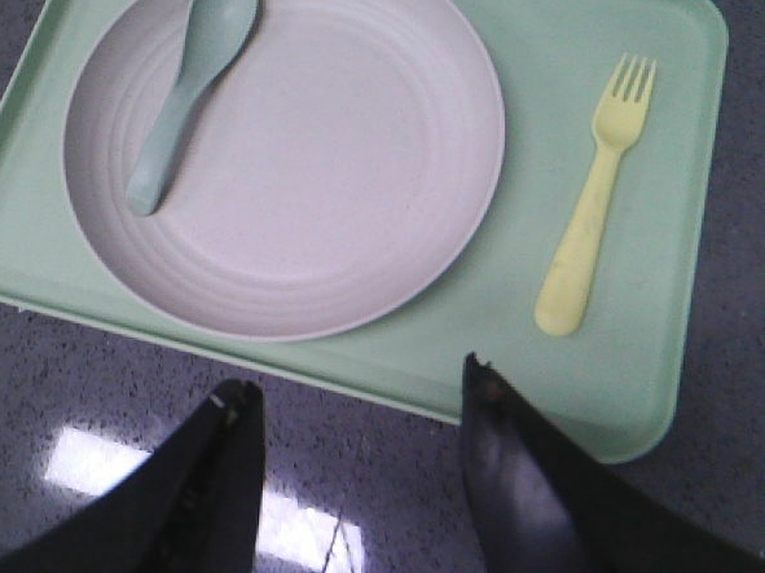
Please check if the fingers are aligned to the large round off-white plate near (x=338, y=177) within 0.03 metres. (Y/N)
Y
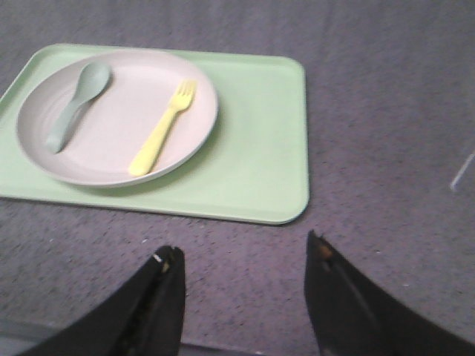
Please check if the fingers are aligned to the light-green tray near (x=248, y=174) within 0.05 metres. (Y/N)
N
